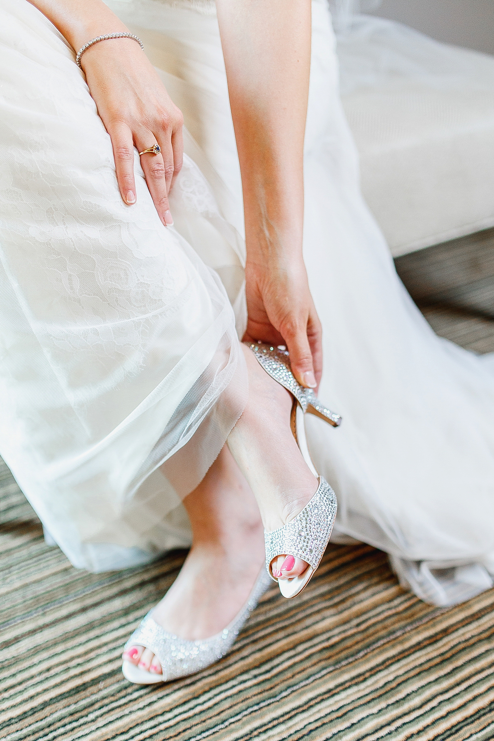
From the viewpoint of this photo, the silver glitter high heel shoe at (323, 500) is 653 mm away.
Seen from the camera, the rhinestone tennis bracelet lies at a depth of 679 mm.
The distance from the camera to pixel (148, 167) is 664 mm.
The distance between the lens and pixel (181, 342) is 643 mm.
